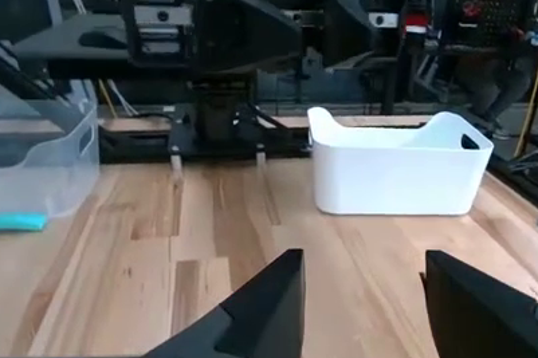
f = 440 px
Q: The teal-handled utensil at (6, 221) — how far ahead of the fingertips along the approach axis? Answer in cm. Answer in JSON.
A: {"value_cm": 26.0}
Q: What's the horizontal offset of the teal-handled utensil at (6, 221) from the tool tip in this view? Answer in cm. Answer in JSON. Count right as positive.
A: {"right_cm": -30.5}
